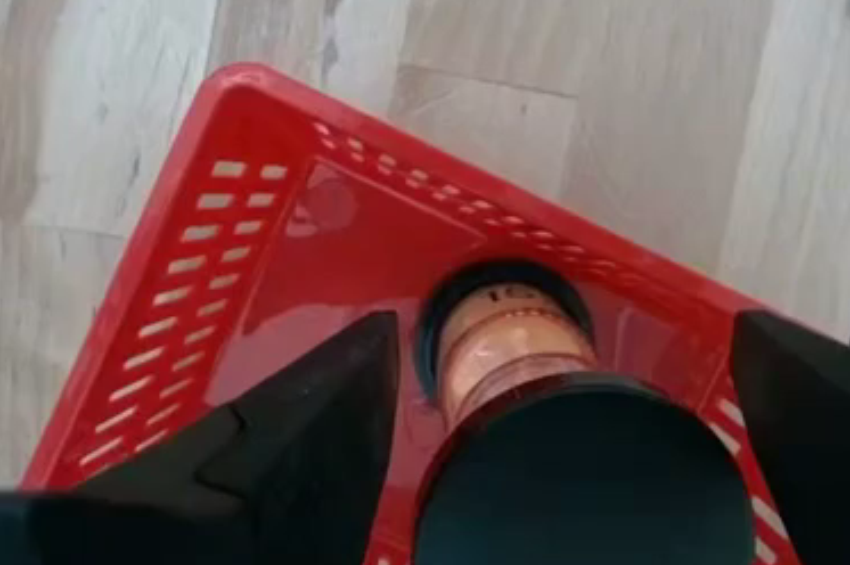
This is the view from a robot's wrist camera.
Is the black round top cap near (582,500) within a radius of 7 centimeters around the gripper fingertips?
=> Yes
